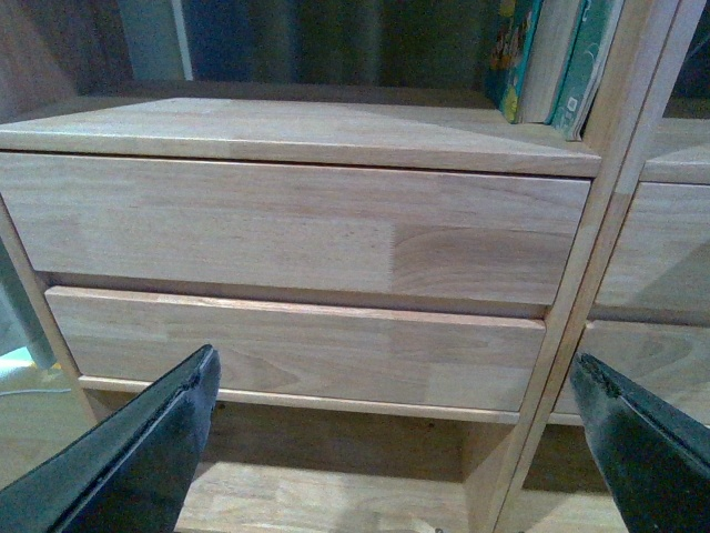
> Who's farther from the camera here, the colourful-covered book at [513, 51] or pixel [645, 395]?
the colourful-covered book at [513, 51]
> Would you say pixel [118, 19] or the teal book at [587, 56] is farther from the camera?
pixel [118, 19]
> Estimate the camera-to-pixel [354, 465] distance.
0.878 m
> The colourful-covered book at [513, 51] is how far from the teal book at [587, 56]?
0.099 m
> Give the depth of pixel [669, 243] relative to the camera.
0.401 m
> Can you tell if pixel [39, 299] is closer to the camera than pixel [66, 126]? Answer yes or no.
no
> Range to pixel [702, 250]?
0.402 m
